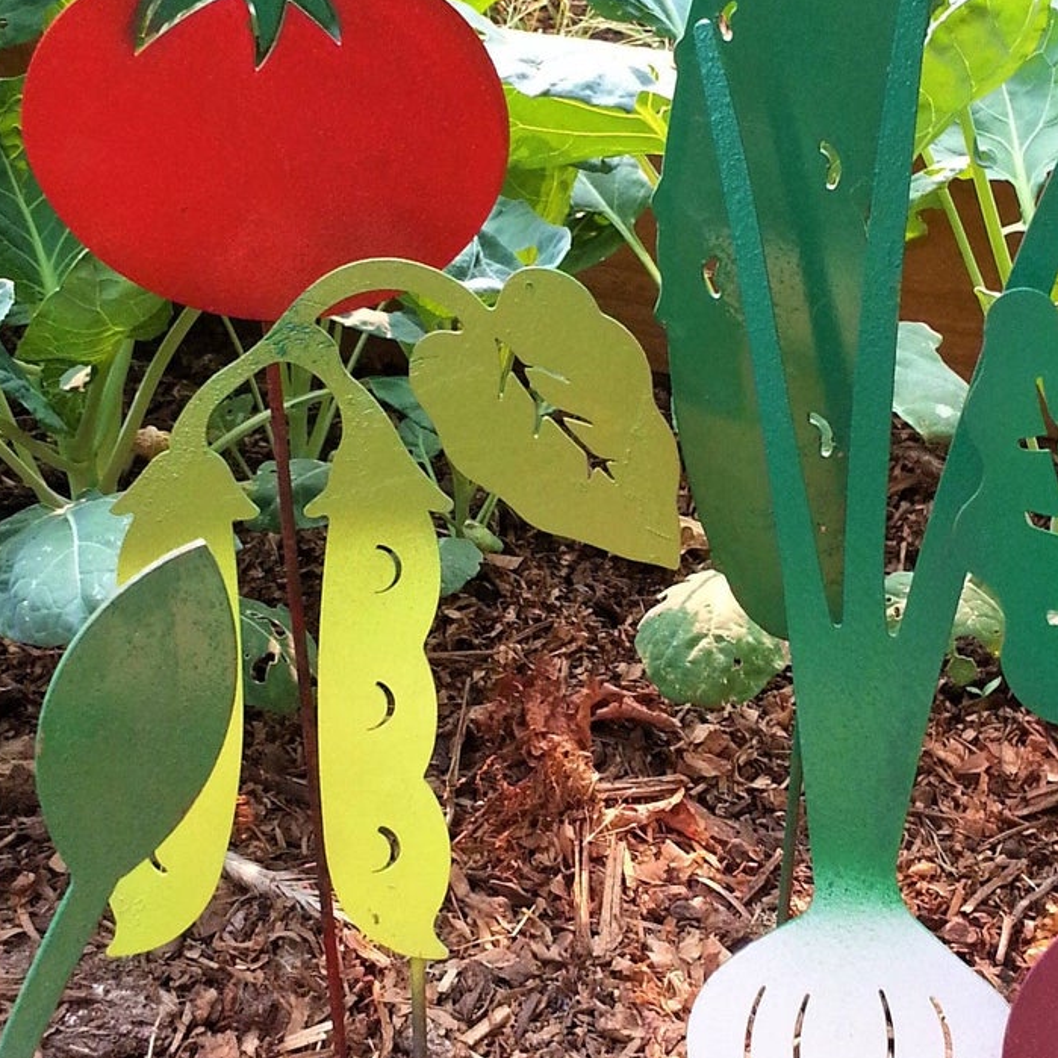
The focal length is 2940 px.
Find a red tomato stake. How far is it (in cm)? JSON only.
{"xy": [264, 114], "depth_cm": 90.5}
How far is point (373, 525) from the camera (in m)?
0.90
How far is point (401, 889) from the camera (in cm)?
92.2
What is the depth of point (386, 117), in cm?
90.9
